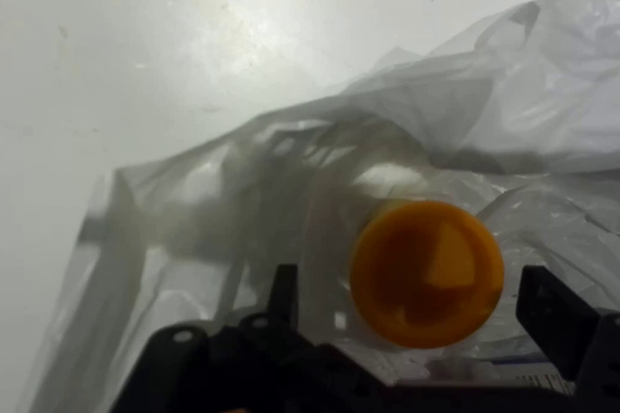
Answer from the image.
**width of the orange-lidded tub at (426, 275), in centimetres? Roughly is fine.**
I'd say 5 centimetres.

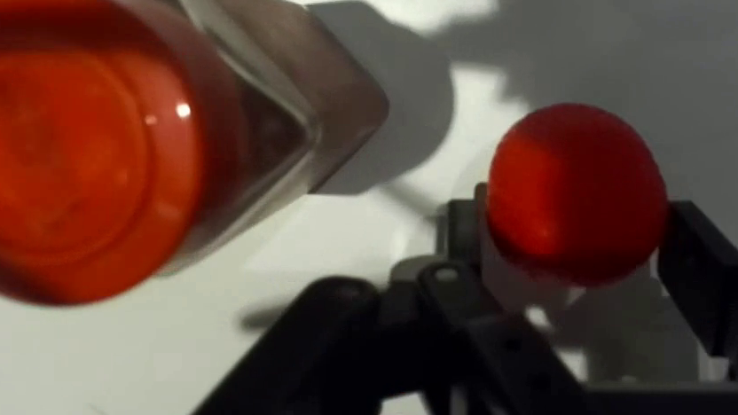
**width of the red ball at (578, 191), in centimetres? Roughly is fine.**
I'd say 4 centimetres.

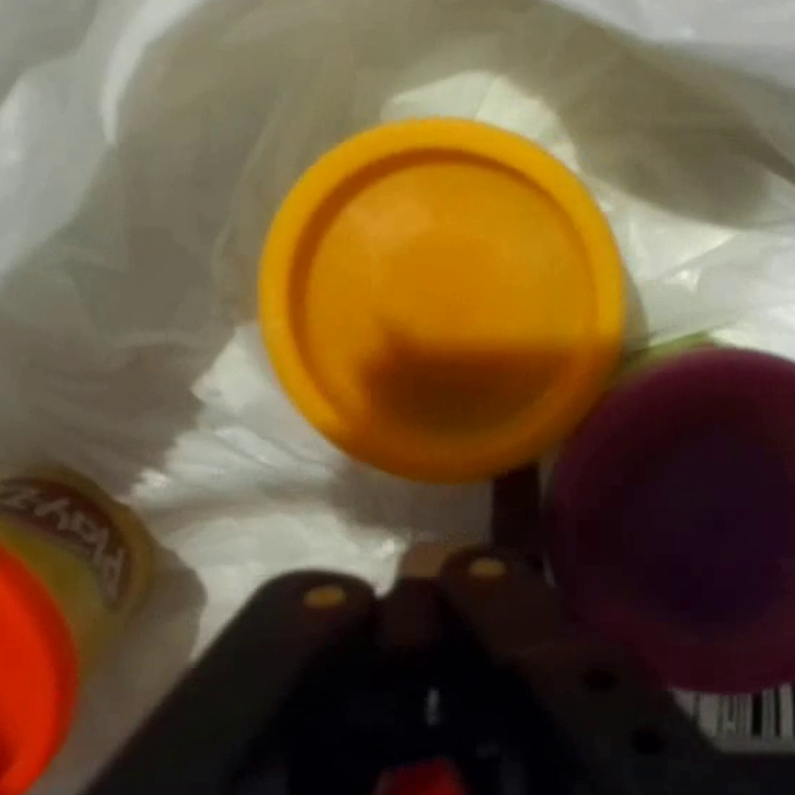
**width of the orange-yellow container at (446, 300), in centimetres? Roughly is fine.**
I'd say 5 centimetres.

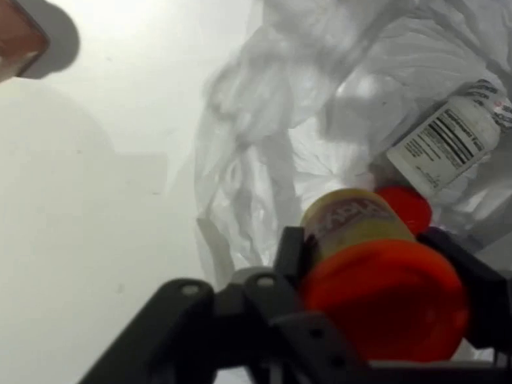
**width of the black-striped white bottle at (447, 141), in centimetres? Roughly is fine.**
I'd say 5 centimetres.

